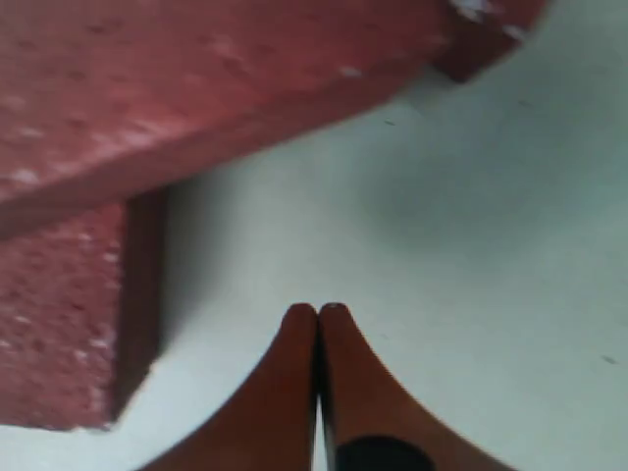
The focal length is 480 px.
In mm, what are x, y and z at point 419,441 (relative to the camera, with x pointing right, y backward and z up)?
(14, -64, -30)

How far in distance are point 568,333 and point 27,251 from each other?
18.3cm

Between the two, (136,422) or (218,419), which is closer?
(218,419)

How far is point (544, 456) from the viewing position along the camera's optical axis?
183mm

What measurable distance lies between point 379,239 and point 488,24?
0.268 feet

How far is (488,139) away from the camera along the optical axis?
18.4 cm

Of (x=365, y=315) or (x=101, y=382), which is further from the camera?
(x=365, y=315)

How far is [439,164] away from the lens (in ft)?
0.600

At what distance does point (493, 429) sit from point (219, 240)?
0.124 m

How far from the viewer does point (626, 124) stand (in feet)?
0.620

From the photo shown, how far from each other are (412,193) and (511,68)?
0.062 m

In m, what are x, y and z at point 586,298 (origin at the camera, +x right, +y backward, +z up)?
(0.104, -0.186, -0.032)

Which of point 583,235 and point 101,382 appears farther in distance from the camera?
point 583,235

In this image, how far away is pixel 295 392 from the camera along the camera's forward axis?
78mm

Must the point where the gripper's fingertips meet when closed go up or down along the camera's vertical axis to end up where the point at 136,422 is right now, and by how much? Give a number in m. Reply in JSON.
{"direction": "down", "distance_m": 0.043}

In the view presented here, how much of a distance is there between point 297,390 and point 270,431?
13mm

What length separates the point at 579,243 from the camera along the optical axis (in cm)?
18.6

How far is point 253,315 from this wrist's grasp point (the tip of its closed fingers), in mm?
63

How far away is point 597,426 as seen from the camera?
18.5cm

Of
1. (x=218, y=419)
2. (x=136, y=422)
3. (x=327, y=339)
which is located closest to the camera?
(x=218, y=419)

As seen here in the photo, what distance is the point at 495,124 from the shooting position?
0.606 feet

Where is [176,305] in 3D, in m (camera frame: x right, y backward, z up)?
(-0.049, -0.176, -0.033)

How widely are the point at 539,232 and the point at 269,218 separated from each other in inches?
4.03

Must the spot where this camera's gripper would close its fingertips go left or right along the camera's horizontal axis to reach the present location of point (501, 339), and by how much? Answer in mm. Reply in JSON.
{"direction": "right", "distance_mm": 70}

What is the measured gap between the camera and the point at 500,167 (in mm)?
185

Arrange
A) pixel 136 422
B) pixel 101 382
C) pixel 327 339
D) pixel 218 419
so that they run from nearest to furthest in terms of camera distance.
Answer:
pixel 218 419 < pixel 327 339 < pixel 101 382 < pixel 136 422

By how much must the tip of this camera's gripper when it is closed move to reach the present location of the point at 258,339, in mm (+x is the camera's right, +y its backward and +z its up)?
(-21, -58, -14)
